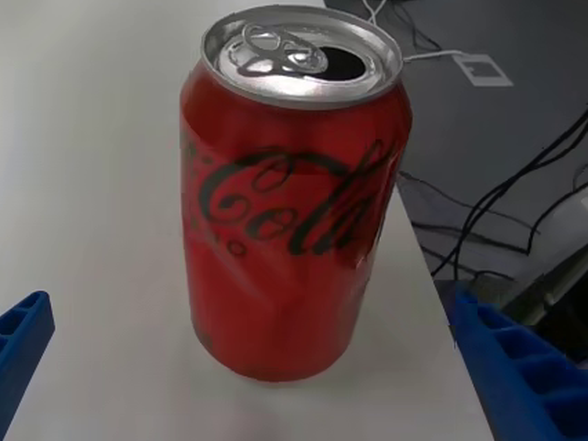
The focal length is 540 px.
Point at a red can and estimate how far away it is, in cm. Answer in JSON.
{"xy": [296, 195], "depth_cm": 13.7}
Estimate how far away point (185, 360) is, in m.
0.210
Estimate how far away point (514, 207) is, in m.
1.434
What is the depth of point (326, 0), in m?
2.363
